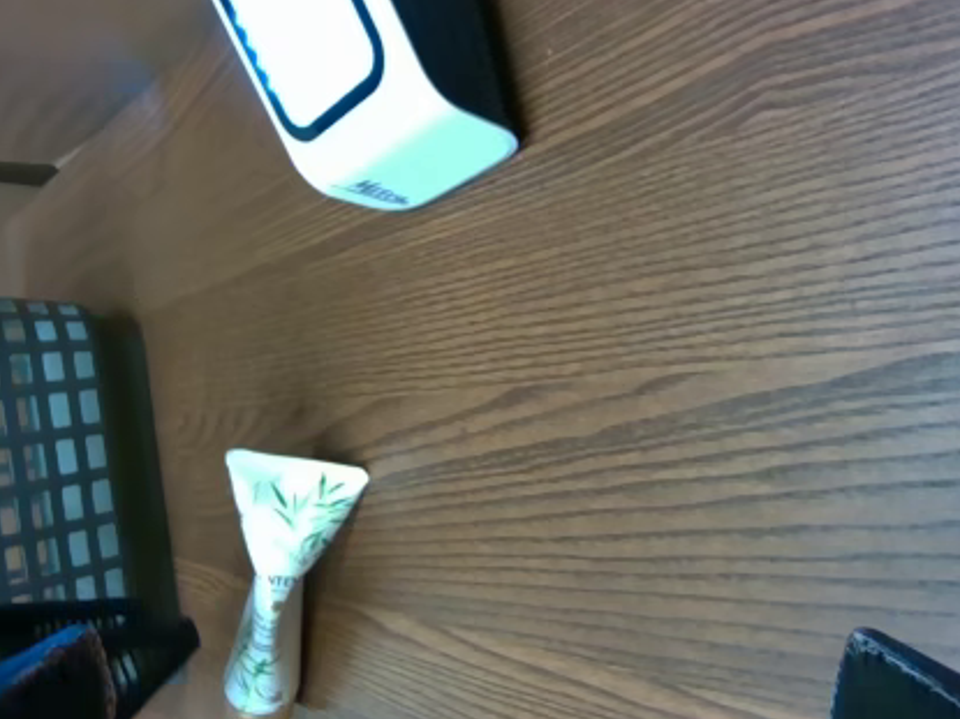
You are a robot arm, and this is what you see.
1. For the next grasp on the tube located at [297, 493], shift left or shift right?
left
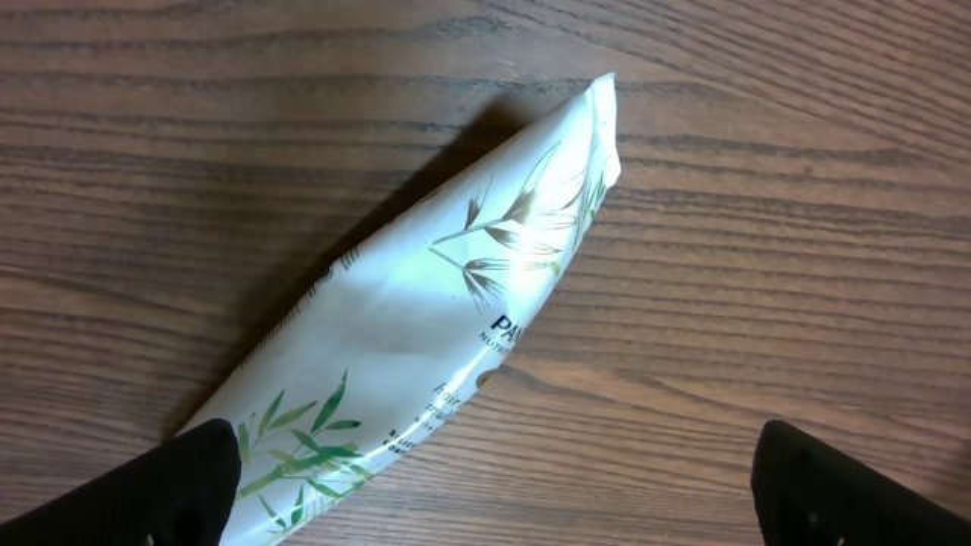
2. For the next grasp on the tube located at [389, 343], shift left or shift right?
left
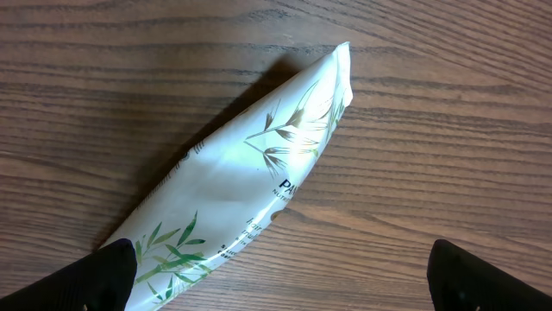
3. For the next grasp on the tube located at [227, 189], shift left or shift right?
left
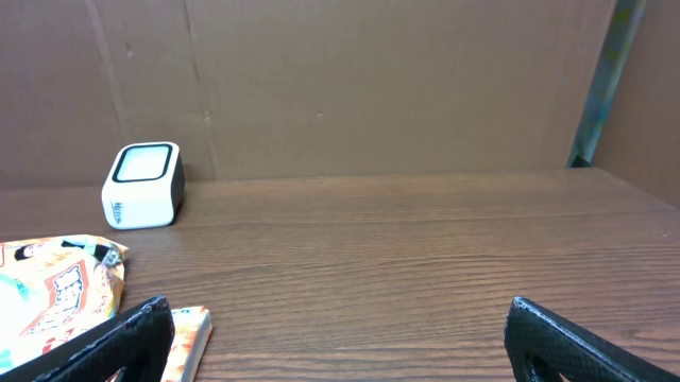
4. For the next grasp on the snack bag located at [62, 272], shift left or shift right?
left
